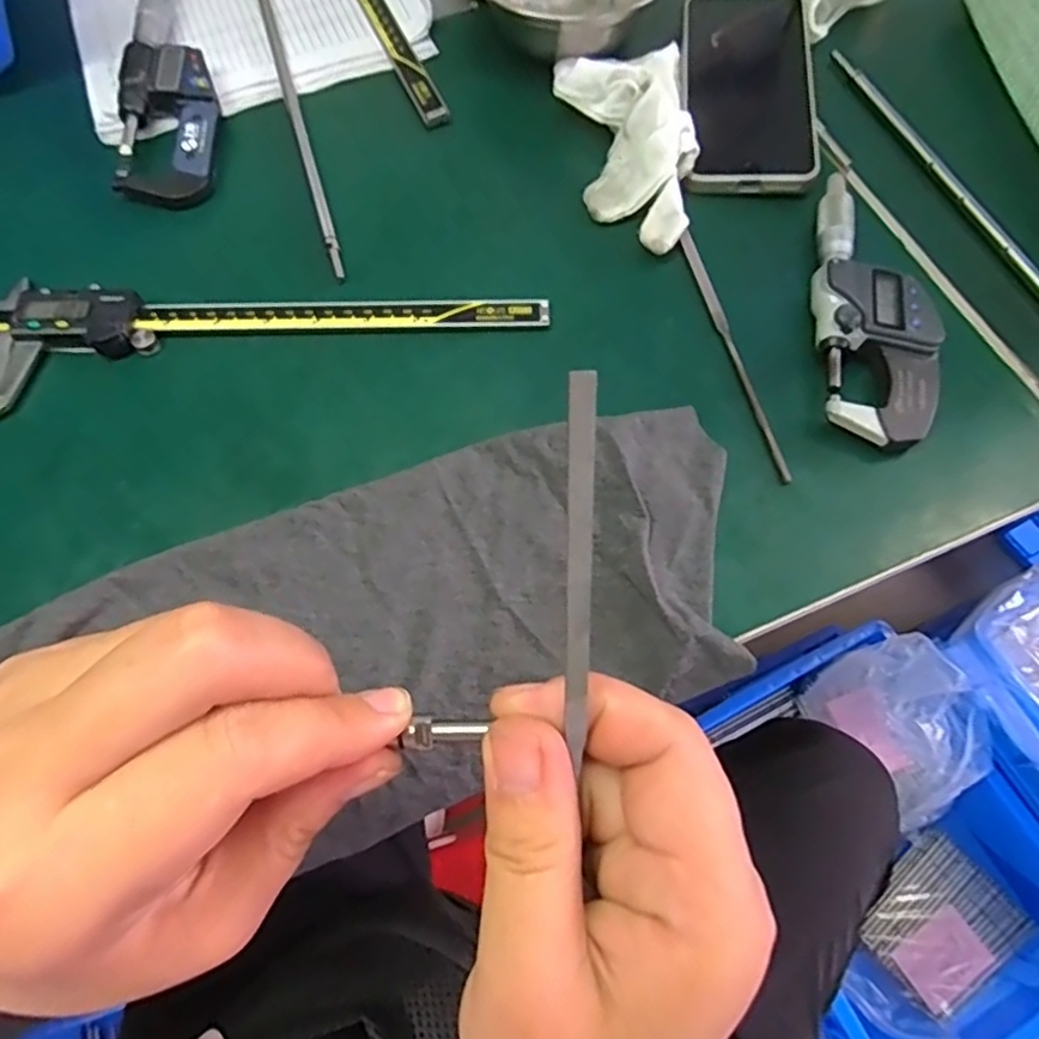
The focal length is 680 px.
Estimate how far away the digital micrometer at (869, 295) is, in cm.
33.9
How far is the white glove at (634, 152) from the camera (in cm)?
38.0
